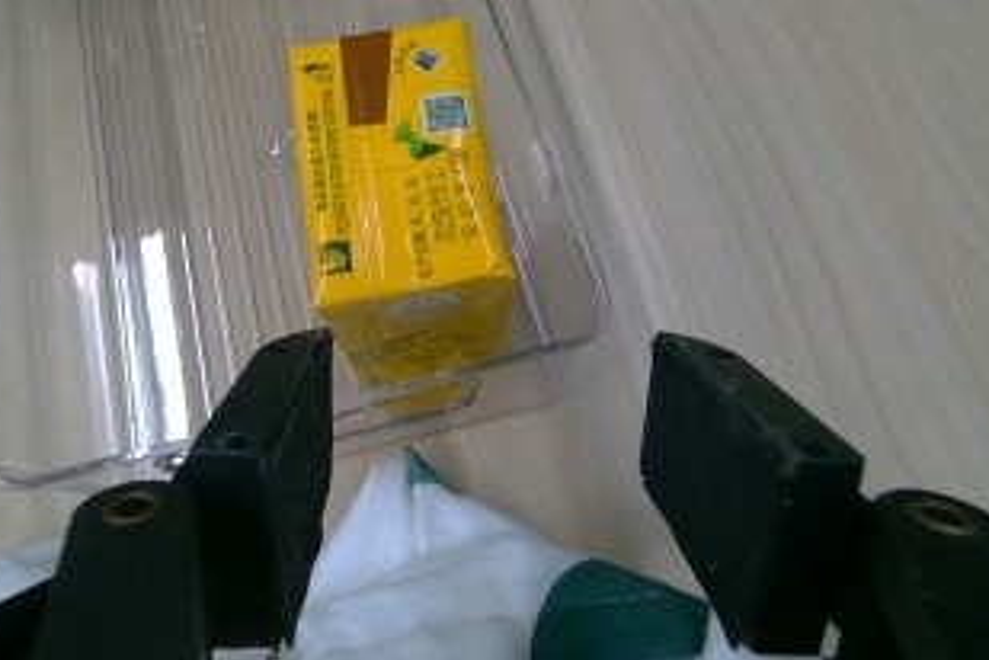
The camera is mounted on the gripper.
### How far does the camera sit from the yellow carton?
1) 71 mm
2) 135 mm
2

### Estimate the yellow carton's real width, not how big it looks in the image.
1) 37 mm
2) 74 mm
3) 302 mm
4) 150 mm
1

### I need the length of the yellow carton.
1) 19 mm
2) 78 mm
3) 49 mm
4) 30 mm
2

